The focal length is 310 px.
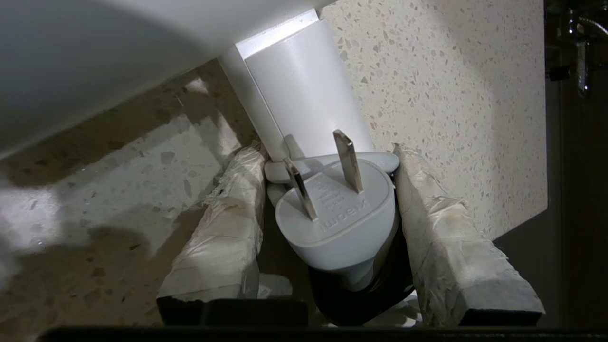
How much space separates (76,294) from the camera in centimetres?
9.9

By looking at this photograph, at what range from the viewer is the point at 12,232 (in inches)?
3.52

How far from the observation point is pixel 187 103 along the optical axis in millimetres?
116

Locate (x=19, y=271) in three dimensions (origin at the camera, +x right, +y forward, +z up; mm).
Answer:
(-86, 91, -30)

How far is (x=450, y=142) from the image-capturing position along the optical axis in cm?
21.2

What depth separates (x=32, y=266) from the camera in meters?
0.092

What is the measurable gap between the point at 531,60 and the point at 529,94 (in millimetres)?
33

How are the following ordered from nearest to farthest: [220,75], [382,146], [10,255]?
[10,255] < [220,75] < [382,146]

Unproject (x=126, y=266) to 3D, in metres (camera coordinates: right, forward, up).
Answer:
(-0.063, 0.106, -0.034)

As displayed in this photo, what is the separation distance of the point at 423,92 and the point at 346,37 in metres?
0.068

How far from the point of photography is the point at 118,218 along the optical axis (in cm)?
10.4

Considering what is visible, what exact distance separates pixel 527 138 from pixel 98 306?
0.339m

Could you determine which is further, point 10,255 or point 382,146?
point 382,146

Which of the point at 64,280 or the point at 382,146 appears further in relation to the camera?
the point at 382,146

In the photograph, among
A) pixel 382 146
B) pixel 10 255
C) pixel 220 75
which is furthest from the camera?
pixel 382 146

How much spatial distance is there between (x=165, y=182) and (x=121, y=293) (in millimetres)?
41

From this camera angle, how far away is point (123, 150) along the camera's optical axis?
0.104 meters

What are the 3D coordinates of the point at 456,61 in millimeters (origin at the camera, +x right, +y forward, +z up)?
(105, 213, 76)

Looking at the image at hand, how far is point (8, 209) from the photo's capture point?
89mm

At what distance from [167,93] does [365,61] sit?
0.103 metres

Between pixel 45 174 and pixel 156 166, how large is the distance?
0.031m

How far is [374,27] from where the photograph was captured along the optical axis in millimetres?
167
